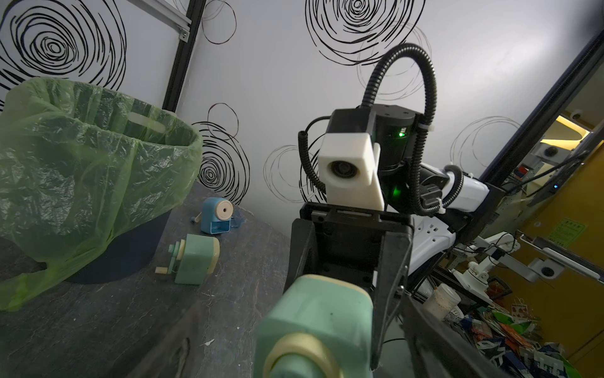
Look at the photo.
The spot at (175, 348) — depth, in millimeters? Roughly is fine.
Around 76 mm.
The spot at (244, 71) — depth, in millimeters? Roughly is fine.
Around 688 mm.
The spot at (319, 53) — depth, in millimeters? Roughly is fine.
Around 635 mm.
